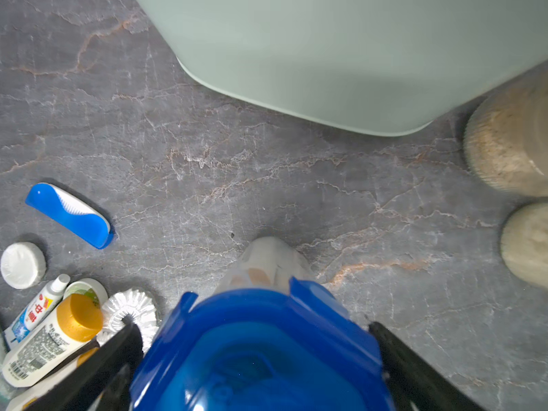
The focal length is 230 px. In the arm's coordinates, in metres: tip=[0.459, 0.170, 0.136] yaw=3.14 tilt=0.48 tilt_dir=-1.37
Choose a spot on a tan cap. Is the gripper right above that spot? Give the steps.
Tan cap: at (79, 317)
Going straight down, the gripper lands at: (267, 263)
Offset right in the picture: about -0.167 m
Offset up in the picture: about -0.043 m
Picture right, in the arm's axes = (cos(yaw), sin(yaw)) = (cos(3.14), sin(3.14)) = (-1.000, 0.002)
Picture up, in the arm's axes = (-sin(yaw), cos(yaw)) = (-0.002, -1.000)
Move = offset right * picture right + offset up * picture up = -0.167 * (-1.000, 0.002) + (-0.043) * (-0.002, -1.000) = (0.167, 0.043) m
Target = tip + move = (0.459, 0.170) + (0.167, 0.043) = (0.626, 0.213) m
Length of the move = sqrt(0.167^2 + 0.043^2) = 0.172 m
Lined up (within 0.02 m)? 0.172 >= 0.02, so no
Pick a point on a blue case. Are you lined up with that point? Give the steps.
Blue case: at (48, 199)
Going straight down, the gripper lands at: (267, 263)
Offset right in the picture: about -0.224 m
Offset up in the picture: about 0.057 m
Picture right, in the arm's axes = (cos(yaw), sin(yaw)) = (cos(3.14), sin(3.14)) = (-1.000, 0.002)
Picture up, in the arm's axes = (-sin(yaw), cos(yaw)) = (-0.002, -1.000)
Move = offset right * picture right + offset up * picture up = -0.224 * (-1.000, 0.002) + 0.057 * (-0.002, -1.000) = (0.224, -0.057) m
Target = tip + move = (0.459, 0.170) + (0.224, -0.057) = (0.683, 0.113) m
Length of the move = sqrt(0.224^2 + (-0.057)^2) = 0.231 m
Lined up (within 0.02 m)? 0.231 >= 0.02, so no
